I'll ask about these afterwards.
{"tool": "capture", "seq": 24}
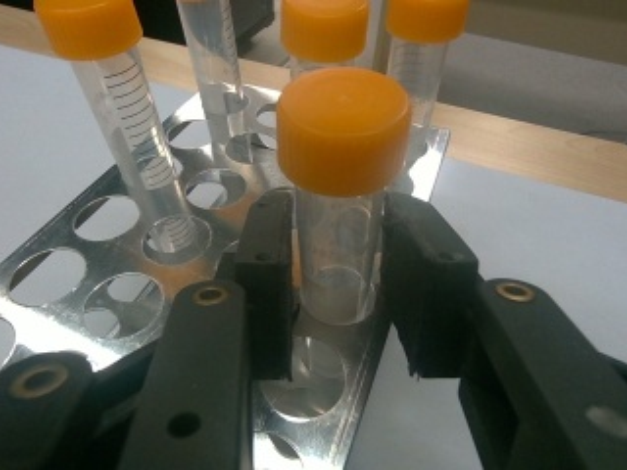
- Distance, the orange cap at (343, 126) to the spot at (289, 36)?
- 59mm
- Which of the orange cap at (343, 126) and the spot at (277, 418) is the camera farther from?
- the spot at (277, 418)
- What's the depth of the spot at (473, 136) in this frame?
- 320mm
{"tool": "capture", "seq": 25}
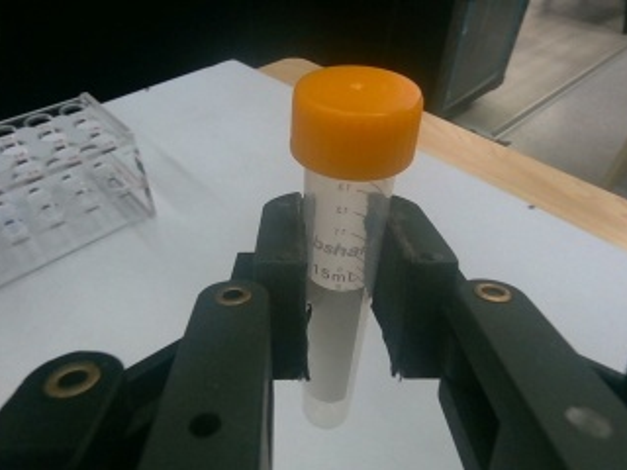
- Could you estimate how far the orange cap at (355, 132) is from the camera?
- 62mm
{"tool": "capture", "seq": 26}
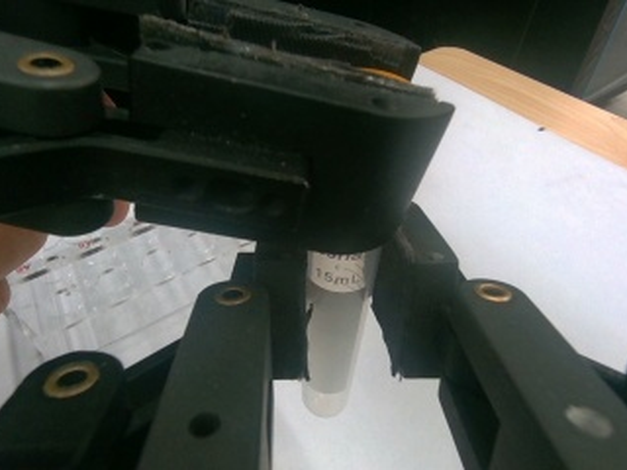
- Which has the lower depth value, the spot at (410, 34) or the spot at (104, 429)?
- the spot at (104, 429)
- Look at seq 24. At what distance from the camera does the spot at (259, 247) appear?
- 79mm
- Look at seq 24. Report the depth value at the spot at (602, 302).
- 201mm
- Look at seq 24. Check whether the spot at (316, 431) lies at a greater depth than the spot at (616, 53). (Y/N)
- N
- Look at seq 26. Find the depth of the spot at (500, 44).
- 1256mm
